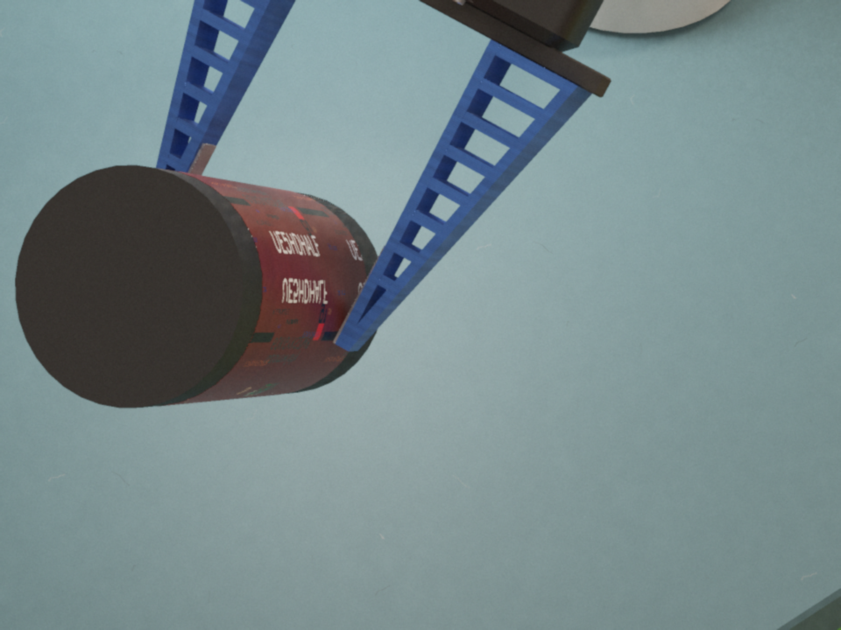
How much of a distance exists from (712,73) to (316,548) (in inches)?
12.82

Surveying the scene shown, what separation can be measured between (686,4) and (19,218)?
330 millimetres

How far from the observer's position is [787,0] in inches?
45.35

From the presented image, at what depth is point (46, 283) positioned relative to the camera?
0.588 m

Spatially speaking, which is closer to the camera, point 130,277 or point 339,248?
point 130,277

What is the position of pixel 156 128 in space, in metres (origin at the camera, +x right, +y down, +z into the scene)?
(-0.123, -0.087, 1.102)

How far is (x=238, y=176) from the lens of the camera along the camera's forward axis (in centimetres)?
108.1

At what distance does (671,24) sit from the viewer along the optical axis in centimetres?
113.2

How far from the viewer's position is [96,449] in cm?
98.0

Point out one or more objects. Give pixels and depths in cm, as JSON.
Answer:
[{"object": "bottle", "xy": [188, 288], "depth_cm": 57.9}]

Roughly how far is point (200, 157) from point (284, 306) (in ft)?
0.269

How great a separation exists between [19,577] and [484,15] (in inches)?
15.28

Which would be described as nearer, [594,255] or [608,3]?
[594,255]

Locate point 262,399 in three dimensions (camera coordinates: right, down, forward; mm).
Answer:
(-67, 36, 995)

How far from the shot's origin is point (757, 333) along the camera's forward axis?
1.014 m

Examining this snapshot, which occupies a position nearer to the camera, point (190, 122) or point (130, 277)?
point (130, 277)

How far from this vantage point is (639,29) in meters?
1.131

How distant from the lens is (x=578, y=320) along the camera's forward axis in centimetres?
102.1
